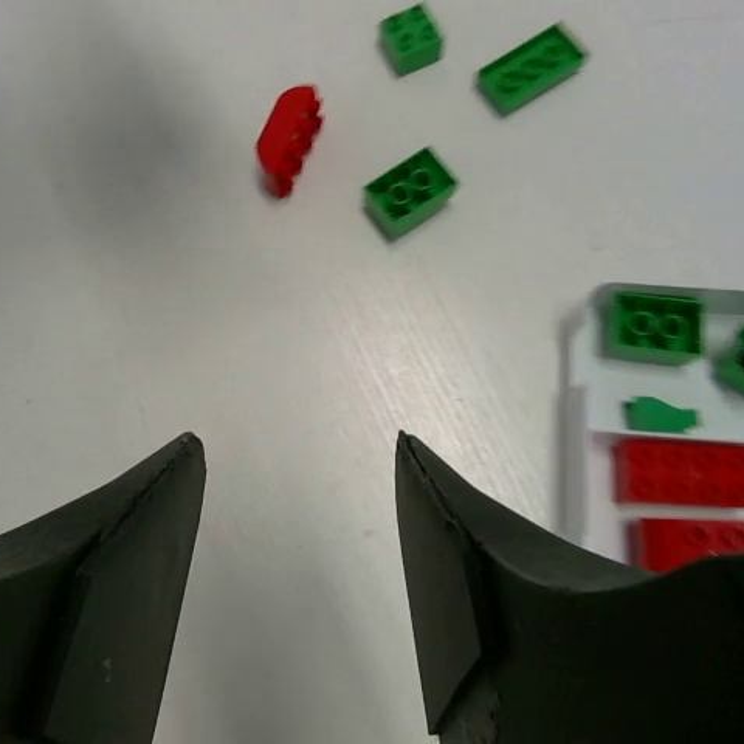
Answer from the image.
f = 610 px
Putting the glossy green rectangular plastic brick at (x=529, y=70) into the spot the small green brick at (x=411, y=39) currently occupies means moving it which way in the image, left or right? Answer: left
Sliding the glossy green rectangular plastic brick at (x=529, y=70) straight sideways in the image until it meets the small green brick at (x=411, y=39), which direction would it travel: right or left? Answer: left
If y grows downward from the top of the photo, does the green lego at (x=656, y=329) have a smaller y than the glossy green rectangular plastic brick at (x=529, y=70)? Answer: no
